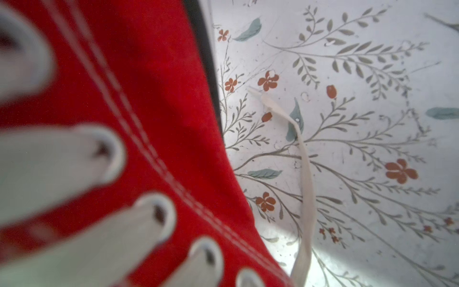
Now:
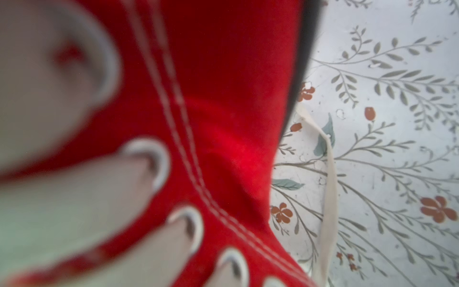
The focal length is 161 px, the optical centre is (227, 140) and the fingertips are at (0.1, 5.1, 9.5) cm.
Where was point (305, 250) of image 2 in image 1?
[292, 232]
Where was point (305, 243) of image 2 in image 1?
[291, 226]
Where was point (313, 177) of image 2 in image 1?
[289, 163]
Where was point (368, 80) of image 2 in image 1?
[326, 59]
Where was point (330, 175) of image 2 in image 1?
[303, 157]
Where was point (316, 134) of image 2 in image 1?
[285, 121]
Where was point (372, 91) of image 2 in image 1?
[330, 69]
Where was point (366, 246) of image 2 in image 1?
[344, 218]
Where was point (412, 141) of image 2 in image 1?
[371, 111]
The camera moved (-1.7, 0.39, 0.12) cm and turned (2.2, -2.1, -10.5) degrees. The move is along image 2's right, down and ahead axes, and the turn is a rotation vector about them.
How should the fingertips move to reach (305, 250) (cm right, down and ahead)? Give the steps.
Same point in image 1: (292, 232)
Lens distortion: small
With the camera's turn undone = (292, 232) rotated by (-2.2, 2.1, 10.5) degrees = (281, 253)
Parallax in x = 281 - 305 = -24 px
Pixels from centre = 281 - 227 = 54 px
Depth = (focal length * move right - pixels from centre * move ahead) / parallax = (161 * (-1.7) - 54 * 0.12) / (-24) = (-273.7 - 6.48) / (-24) = -280.18 / (-24) = 11.7 cm
Right of the camera ~ 5.7 cm
Down from the camera ~ 7.5 cm
From the fingertips = (right, down, depth) - fingertips = (5.7, 7.5, 11.7) - (0.1, 5.1, 9.5) = (5.6, 2.4, 2.2) cm
Between the fingers? no
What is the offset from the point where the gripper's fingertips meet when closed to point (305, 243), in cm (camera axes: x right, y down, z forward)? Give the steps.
Same point in image 1: (291, 226)
Lens distortion: small
With the camera's turn undone = (291, 226) rotated by (-2.2, 2.1, 10.5) degrees = (281, 247)
Parallax in x = 281 - 305 = -24 px
Pixels from centre = 281 - 227 = 54 px
Depth = (focal length * move right - pixels from centre * move ahead) / parallax = (161 * (-1.7) - 54 * 0.12) / (-24) = (-273.7 - 6.48) / (-24) = -280.18 / (-24) = 11.7 cm
Right of the camera ~ 5.7 cm
Down from the camera ~ 7.0 cm
From the fingertips = (right, down, depth) - fingertips = (5.7, 7.0, 11.7) - (0.1, 5.1, 9.5) = (5.6, 1.9, 2.2) cm
Between the fingers? no
